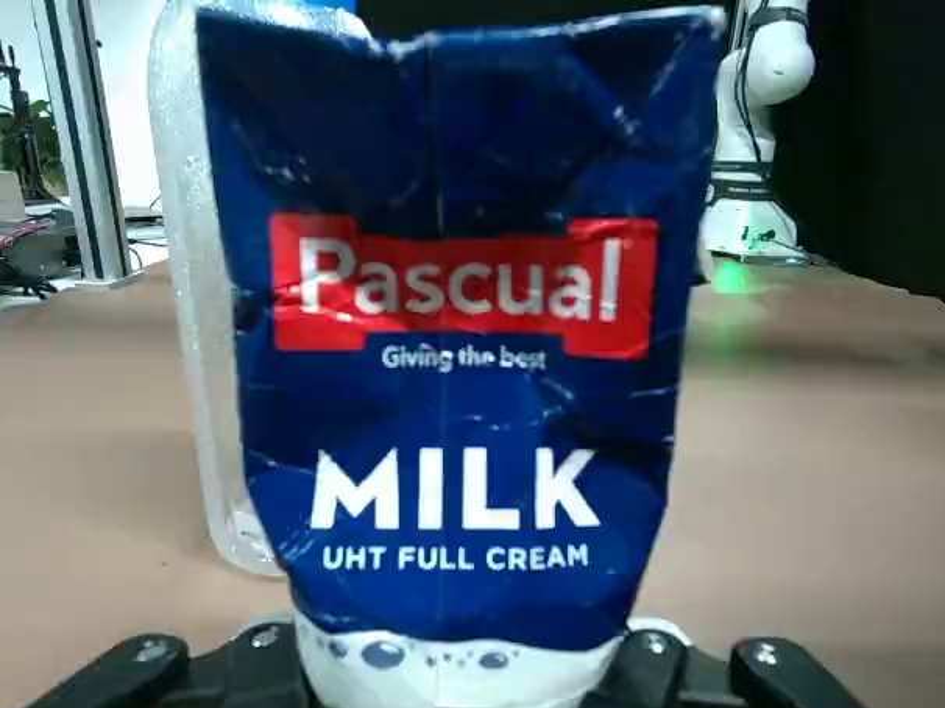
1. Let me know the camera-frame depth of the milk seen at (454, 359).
The camera is separated from the milk seen at (454, 359) by 0.075 metres.
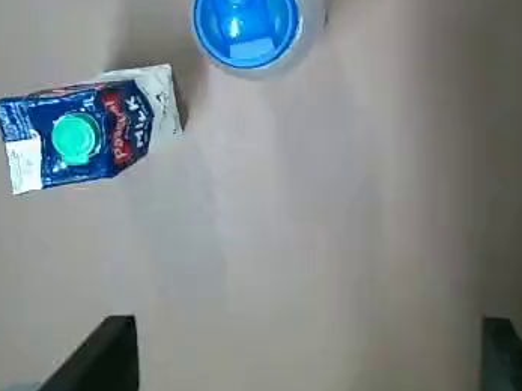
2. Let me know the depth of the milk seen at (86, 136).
The camera is separated from the milk seen at (86, 136) by 0.417 metres.
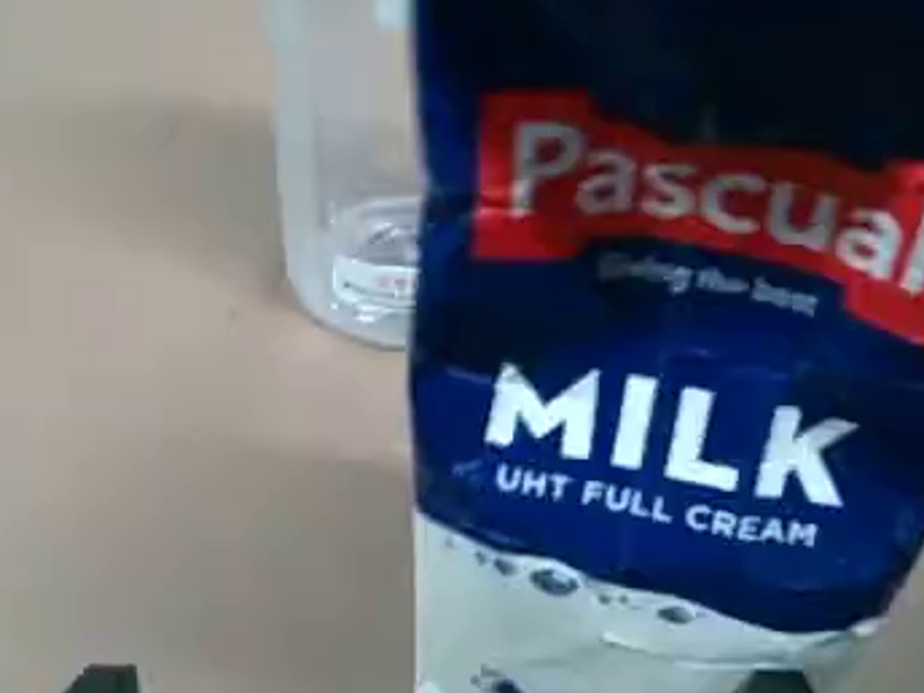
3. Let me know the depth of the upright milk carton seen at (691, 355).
The camera is separated from the upright milk carton seen at (691, 355) by 0.123 metres.
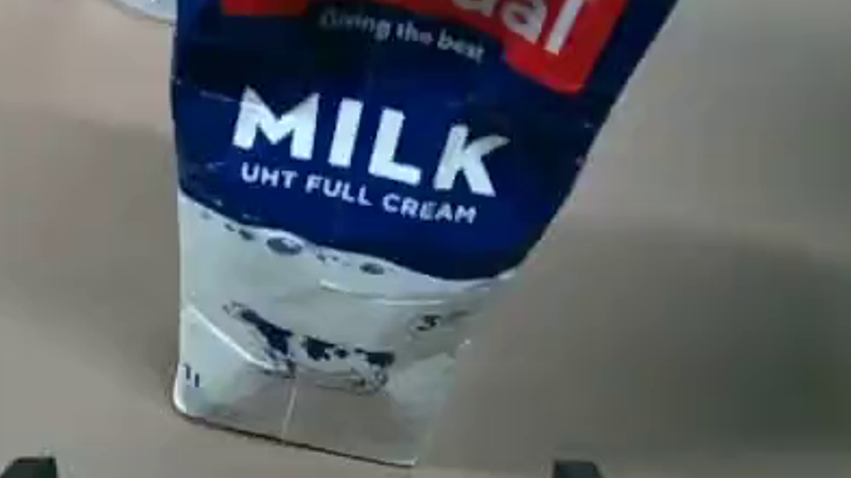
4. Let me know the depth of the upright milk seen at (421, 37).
The camera is separated from the upright milk seen at (421, 37) by 0.129 metres.
